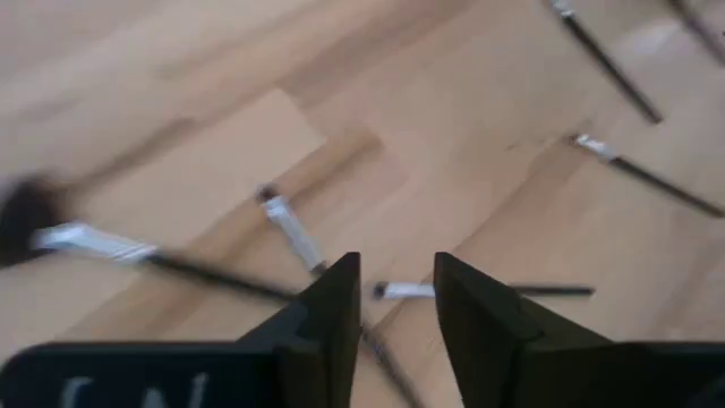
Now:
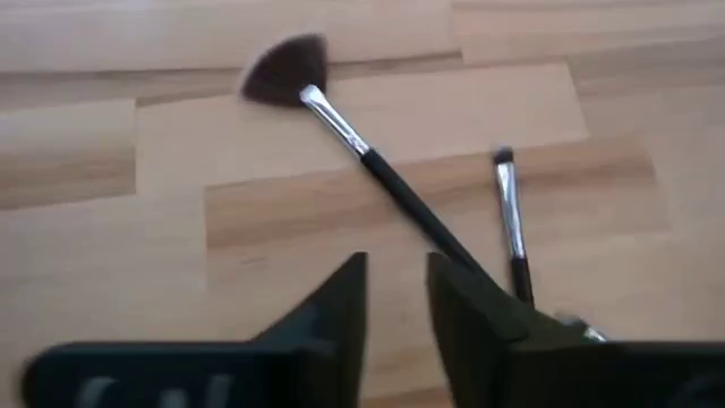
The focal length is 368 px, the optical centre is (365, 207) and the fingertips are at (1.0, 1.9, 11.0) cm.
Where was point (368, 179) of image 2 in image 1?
[164, 276]
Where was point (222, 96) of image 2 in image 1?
out of view
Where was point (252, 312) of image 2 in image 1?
out of view
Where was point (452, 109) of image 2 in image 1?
[205, 174]
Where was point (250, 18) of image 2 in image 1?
out of view
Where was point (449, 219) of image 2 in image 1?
[251, 267]
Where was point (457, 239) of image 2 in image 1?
[265, 279]
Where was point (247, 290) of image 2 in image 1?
out of view
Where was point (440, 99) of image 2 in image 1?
[190, 170]
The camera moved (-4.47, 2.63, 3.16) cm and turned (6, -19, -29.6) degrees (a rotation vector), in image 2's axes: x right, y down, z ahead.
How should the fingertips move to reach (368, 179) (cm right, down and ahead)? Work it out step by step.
Match in image 1: (164, 276)
Lens distortion: small
Corrected for the turn = (164, 276) rotated by (-6, 19, 29.6) degrees = (281, 236)
Disparity in x = 281 - 368 = -87 px
Pixels from centre = 281 - 365 = -84 px
Depth = (focal length × move right - pixels from centre × move ahead) / disparity = (368 × (-4.47) - (-84) × 3.16) / (-87) = (-1644.96 - (-265.44)) / (-87) = -1379.52 / (-87) = 15.9 cm
Right of the camera = (x - centre x) × depth / focal length = (368 - 365) × 15.9 / 368 = 0.1 cm
Down from the camera = (y - centre y) × depth / focal length = (179 - 207) × 15.9 / 368 = -1.2 cm
Offset = (right, down, depth) - fingertips = (0.1, -1.2, 15.9) - (1.0, 1.9, 11.0) = (-0.9, -3.1, 4.9) cm
Would closing now pinch that exact spot? no
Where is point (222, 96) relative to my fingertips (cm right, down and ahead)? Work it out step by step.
Match in image 1: out of view, so can't triangulate
Depth ≈ 16.4 cm
Right of the camera = (x - centre x) × depth / focal length = (222 - 365) × 16.4 / 368 = -6.4 cm
Down from the camera = (y - centre y) × depth / focal length = (96 - 207) × 16.4 / 368 = -4.9 cm
Offset = (right, down, depth) - fingertips = (-6.4, -4.9, 16.4) - (1.0, 1.9, 11.0) = (-7.4, -6.8, 5.4) cm
Would closing now pinch that exact spot? no
